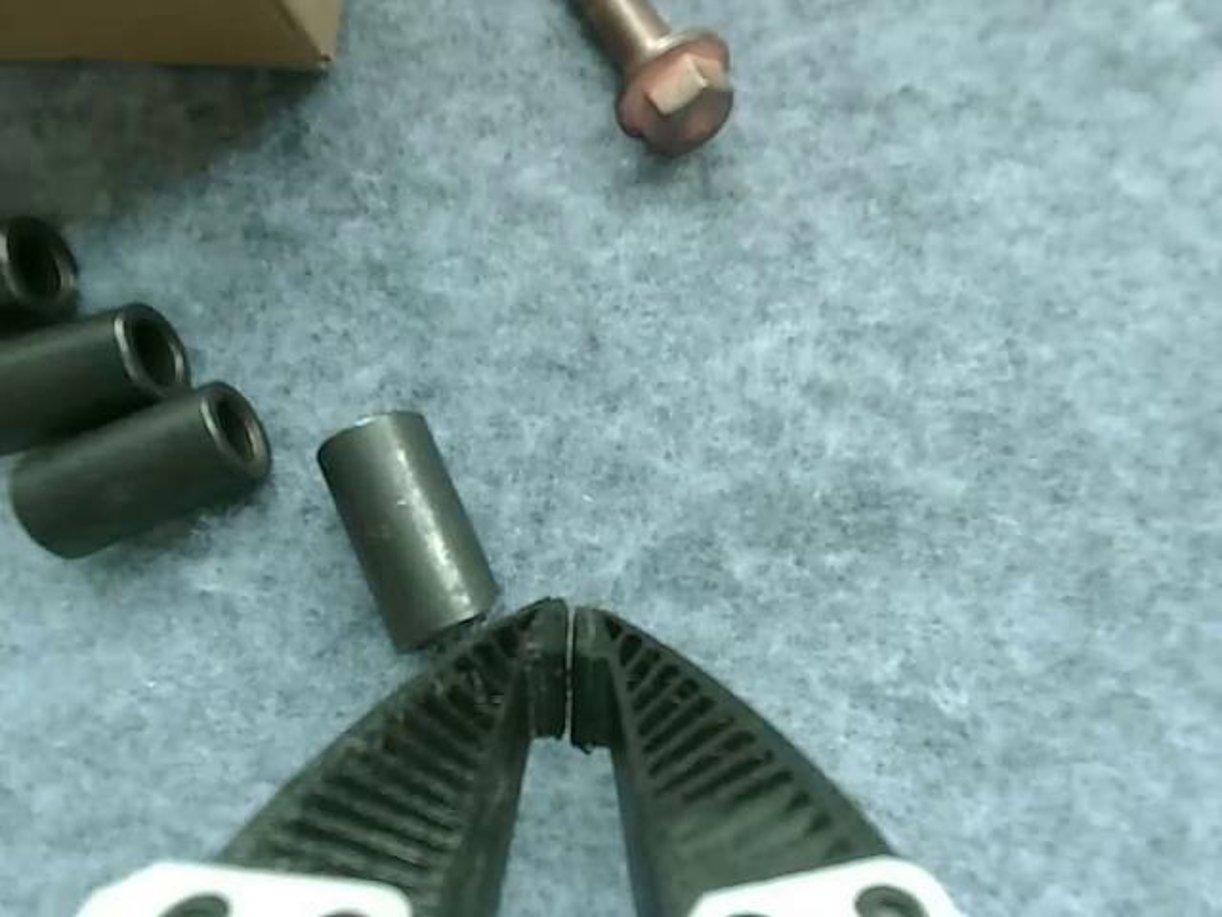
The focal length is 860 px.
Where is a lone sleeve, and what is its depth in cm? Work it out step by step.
Position in the image: (405, 530)
Edges: (354, 551), (463, 506)
Span in the image = √((463 - 354)² + (551 - 506)²) = 118 px
True span ≈ 1.8 cm
Depth = focal length × true span / span in the image = 860 × 1.8 / 118 = 13.1 cm
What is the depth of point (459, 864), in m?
0.081
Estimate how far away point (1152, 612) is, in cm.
13.0
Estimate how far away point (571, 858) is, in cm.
13.1
